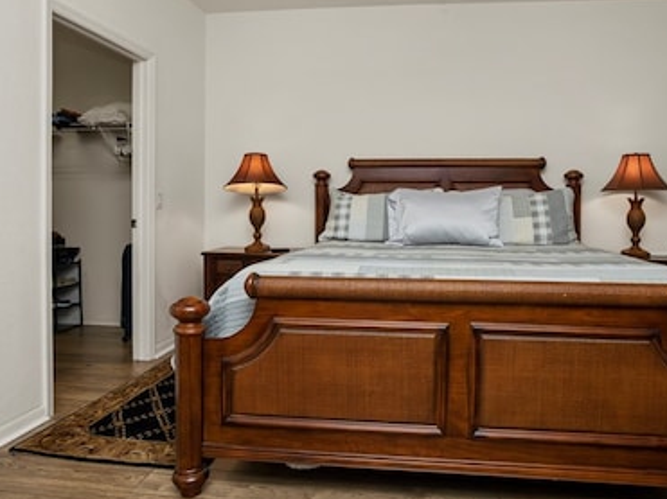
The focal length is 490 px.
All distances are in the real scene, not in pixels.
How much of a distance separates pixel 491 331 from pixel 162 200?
95.8 inches

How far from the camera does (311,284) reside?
5.18 feet

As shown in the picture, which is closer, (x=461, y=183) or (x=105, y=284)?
(x=461, y=183)

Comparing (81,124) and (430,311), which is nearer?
(430,311)

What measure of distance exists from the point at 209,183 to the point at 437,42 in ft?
6.50

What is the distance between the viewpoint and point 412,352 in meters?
1.55

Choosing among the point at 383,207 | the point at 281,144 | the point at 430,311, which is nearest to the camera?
the point at 430,311

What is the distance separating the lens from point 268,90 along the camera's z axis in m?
3.65

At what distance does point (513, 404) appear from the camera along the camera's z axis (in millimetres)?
1502

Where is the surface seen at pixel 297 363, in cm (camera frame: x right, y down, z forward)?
(-11, 36, 162)

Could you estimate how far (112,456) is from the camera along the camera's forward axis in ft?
6.48

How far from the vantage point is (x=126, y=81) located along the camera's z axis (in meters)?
3.95

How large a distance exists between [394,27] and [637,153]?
1.89 meters

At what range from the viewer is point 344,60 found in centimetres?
351

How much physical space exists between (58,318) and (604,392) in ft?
13.0

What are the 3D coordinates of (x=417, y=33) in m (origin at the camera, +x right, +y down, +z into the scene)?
(0.61, -1.55, 3.39)

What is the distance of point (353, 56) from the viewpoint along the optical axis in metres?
3.50

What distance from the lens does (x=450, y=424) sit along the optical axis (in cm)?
155

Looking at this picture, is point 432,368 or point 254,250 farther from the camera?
point 254,250

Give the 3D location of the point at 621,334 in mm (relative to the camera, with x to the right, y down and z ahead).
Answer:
(858, 251, 1412)

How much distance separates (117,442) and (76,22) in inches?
75.6

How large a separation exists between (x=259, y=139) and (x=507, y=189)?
1833 millimetres

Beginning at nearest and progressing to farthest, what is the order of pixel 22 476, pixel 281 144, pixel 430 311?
pixel 430 311
pixel 22 476
pixel 281 144
